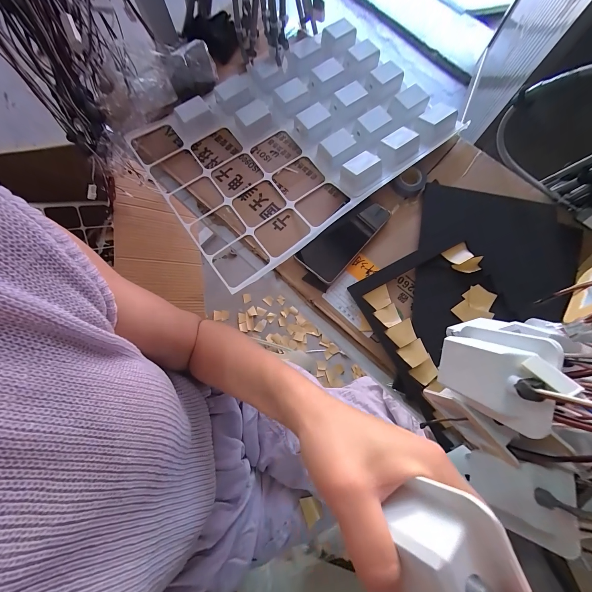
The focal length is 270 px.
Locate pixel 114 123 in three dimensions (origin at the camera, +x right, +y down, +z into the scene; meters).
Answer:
(-0.320, -0.303, 0.468)

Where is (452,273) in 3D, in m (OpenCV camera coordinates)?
(0.244, -0.035, 0.415)

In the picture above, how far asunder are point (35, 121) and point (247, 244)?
51.4 cm

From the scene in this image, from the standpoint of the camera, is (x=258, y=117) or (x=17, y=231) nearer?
(x=17, y=231)

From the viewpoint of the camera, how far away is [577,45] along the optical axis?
1.849 ft

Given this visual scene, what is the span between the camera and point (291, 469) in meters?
0.379

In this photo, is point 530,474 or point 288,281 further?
point 288,281

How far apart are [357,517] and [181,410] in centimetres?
22.0

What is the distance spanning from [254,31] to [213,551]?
0.781 metres

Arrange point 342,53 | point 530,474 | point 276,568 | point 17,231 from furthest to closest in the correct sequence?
point 276,568
point 342,53
point 530,474
point 17,231

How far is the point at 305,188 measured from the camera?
46.2 centimetres

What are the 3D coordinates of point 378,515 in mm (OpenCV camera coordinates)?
(40, 108, 130)

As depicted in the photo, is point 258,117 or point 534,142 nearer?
point 258,117

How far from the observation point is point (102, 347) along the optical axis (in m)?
0.190

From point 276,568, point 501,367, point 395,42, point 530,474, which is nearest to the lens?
point 501,367

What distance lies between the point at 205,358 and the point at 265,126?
412 millimetres

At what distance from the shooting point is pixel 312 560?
2.709 feet

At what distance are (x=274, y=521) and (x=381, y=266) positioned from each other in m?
0.406

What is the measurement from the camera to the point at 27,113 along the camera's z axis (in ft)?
1.698

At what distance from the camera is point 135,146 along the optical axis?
47.2 centimetres

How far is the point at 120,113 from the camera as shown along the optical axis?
0.474 metres

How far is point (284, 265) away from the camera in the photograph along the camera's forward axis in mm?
429

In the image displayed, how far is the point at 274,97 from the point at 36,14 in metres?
0.321
